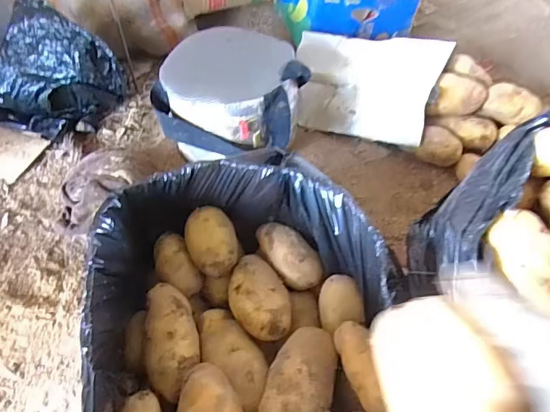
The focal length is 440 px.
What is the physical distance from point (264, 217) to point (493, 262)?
1.004 ft

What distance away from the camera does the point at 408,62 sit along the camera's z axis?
0.93 meters

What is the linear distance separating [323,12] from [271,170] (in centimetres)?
64.1

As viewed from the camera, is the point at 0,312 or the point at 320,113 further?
the point at 320,113

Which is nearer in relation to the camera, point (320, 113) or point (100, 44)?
point (100, 44)

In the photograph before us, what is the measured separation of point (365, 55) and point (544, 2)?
30.45 inches

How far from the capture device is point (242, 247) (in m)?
0.67

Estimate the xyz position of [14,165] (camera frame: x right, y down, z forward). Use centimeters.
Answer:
(-54.8, -8.4, 90.7)

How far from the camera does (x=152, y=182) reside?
0.55 metres

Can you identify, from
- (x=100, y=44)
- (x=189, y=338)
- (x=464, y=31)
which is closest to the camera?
(x=189, y=338)

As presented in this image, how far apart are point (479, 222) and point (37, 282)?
2.297 ft

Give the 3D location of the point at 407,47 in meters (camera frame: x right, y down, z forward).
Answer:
(0.279, -0.337, 0.938)

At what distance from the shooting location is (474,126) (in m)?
0.92

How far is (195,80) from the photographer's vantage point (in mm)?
790

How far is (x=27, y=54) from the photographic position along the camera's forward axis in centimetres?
84.1

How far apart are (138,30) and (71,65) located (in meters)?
0.23

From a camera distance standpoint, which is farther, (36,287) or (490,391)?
(36,287)

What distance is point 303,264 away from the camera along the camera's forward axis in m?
0.59

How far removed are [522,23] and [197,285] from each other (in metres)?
1.23

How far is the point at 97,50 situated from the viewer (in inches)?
34.16

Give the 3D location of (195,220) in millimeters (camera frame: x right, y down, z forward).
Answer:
(-108, 19, 598)

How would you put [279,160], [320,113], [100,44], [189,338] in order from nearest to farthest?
[189,338] → [279,160] → [100,44] → [320,113]

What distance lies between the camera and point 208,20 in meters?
1.32
